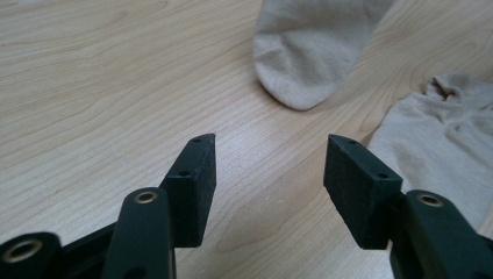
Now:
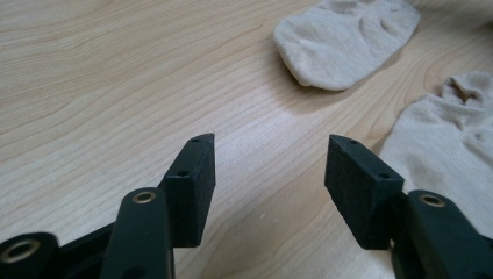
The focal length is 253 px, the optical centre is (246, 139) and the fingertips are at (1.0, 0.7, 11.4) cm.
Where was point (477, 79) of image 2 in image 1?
[456, 78]
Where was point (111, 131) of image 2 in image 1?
[132, 127]
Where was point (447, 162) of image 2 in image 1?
[429, 150]
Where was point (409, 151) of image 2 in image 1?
[396, 141]
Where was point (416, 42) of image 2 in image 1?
[402, 47]
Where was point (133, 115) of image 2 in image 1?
[150, 113]
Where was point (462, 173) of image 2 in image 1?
[442, 160]
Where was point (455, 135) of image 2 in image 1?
[436, 127]
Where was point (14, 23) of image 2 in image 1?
[41, 35]
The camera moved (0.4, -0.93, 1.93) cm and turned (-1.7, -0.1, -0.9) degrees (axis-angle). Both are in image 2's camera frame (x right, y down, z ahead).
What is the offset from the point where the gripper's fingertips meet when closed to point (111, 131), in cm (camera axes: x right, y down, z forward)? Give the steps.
Match in image 1: (132, 127)
Lens distortion: small
Without the rotation = (132, 127) rotated by (1.7, 0.1, 0.9) degrees = (133, 118)
Shift in x = 133 - 111 = 22 px
Pixels from centre = 133 - 246 = -113 px
Depth = (focal length * move right - pixels from centre * move ahead) / shift = (253 * 0.4 - (-113) * 1.93) / 22 = (101.2 - (-218.09)) / 22 = 319.29 / 22 = 14.5 cm
Right of the camera = (x - centre x) * depth / focal length = (111 - 246) * 14.5 / 253 = -7.7 cm
Down from the camera = (y - centre y) * depth / focal length = (131 - 139) * 14.5 / 253 = -0.5 cm
From the fingertips = (right, down, depth) - fingertips = (-7.7, -0.5, 14.5) - (1.0, 0.7, 11.4) = (-8.7, -1.2, 3.1) cm
Is that point where the fingertips would close? no
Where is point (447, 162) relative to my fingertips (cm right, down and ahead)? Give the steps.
Match in image 1: (429, 150)
Lens distortion: small
Without the rotation = (429, 150) rotated by (1.7, 0.1, 0.9) degrees = (429, 145)
Shift in x = 429 - 447 = -18 px
Pixels from centre = 429 - 246 = 183 px
Depth = (focal length * move right - pixels from centre * move ahead) / shift = (253 * 0.4 - 183 * 1.93) / (-18) = (101.2 - 353.19) / (-18) = -251.99 / (-18) = 14.0 cm
Right of the camera = (x - centre x) * depth / focal length = (447 - 246) * 14.0 / 253 = 11.1 cm
Down from the camera = (y - centre y) * depth / focal length = (162 - 139) * 14.0 / 253 = 1.3 cm
From the fingertips = (right, down, depth) - fingertips = (11.1, 1.3, 14.0) - (1.0, 0.7, 11.4) = (10.1, 0.6, 2.6) cm
Is that point where the fingertips would close? no
